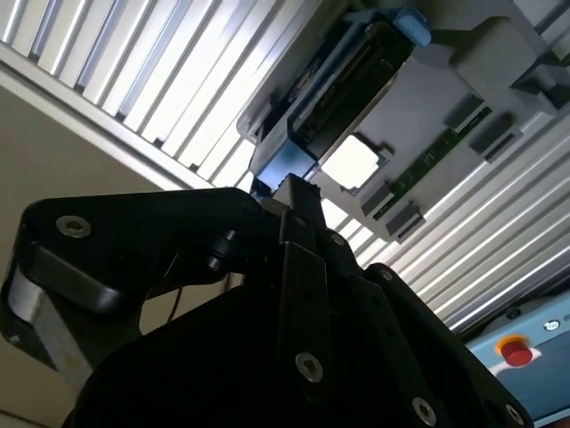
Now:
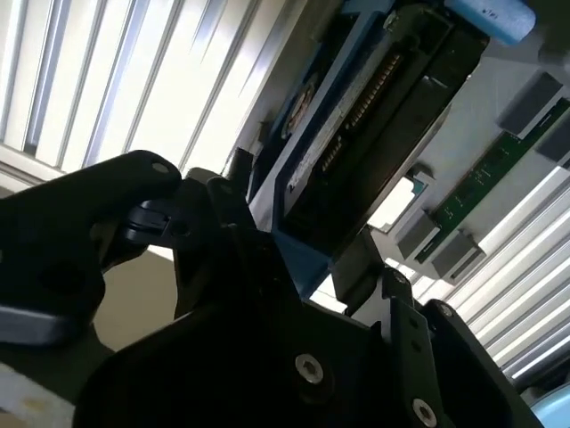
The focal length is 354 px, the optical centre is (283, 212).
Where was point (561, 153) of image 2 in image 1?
[484, 148]
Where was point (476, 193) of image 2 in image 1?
[422, 171]
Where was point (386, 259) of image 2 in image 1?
[351, 222]
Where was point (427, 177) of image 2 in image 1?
[389, 154]
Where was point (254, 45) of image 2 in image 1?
[273, 35]
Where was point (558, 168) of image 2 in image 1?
[485, 162]
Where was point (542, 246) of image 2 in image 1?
[470, 224]
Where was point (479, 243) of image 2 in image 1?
[424, 215]
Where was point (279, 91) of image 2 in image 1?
[287, 73]
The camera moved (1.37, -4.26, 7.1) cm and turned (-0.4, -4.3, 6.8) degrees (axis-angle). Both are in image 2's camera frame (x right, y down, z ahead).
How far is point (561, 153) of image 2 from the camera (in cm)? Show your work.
Match in image 1: (484, 148)
Lens distortion: small
Without the rotation = (484, 148) rotated by (0.4, 4.3, -6.8) degrees = (511, 116)
Shift in x = 511 - 561 = -50 px
Pixels from centre = 511 - 283 = 228 px
Depth = (focal length * move right - pixels from centre * move ahead) / shift = (354 * 1.37 - 228 * 7.1) / (-50) = (484.98 - 1618.8) / (-50) = -1133.82 / (-50) = 22.7 cm
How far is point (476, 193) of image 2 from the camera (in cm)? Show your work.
Match in image 1: (422, 171)
Lens distortion: small
Without the rotation = (422, 171) rotated by (0.4, 4.3, -6.8) degrees = (447, 149)
Shift in y = 149 - 193 = -44 px
Pixels from centre = 149 - 212 = -63 px
Depth = (focal length * move down - pixels from centre * move ahead) / shift = (354 * (-4.26) - (-63) * 7.1) / (-44) = (-1508.04 - (-447.3)) / (-44) = -1060.74 / (-44) = 24.1 cm
